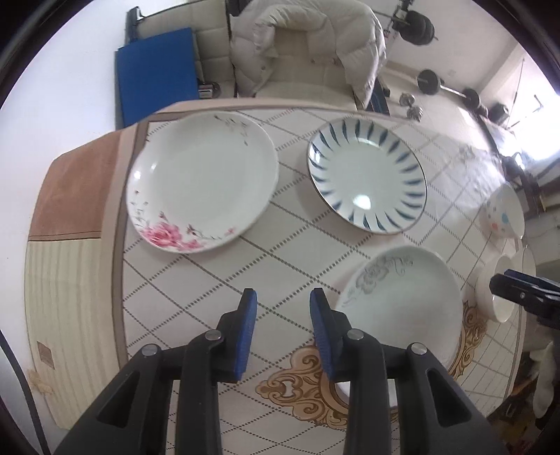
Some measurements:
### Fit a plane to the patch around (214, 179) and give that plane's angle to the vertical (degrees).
about 90 deg

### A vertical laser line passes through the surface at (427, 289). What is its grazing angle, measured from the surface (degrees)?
about 73 deg

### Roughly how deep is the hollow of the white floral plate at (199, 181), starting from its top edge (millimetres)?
about 21 millimeters

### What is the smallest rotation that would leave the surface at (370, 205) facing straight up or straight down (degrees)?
about 1 deg

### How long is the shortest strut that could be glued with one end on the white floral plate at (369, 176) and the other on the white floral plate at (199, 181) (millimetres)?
about 44 millimeters

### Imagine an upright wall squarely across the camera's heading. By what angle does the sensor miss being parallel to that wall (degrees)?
about 74 deg

